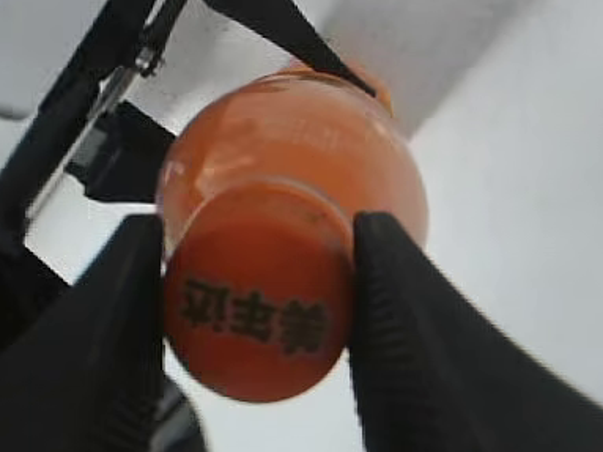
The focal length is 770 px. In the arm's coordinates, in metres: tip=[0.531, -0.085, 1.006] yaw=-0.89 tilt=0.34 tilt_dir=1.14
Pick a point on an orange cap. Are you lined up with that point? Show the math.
Orange cap: pixel (257, 307)
Where the gripper would land: (261, 277)
Gap right in the picture ≈ 0.000 m
Gap up in the picture ≈ -0.001 m
Picture right, in the arm's axes = (cos(yaw), sin(yaw)) = (cos(-0.89), sin(-0.89)) = (0.629, -0.777)
Picture up, in the arm's axes = (-sin(yaw), cos(yaw)) = (0.777, 0.629)
Move = gap right * picture right + gap up * picture up = 0.000 * (0.629, -0.777) + (-0.001) * (0.777, 0.629) = (-0.001, -0.001) m
Target = tip + move = (0.531, -0.085) + (-0.001, -0.001) = (0.530, -0.086) m
Length of the move = sqrt((-0.001)^2 + (-0.001)^2) = 0.001 m
Lined up (within 0.02 m)? 0.001 < 0.02, so yes
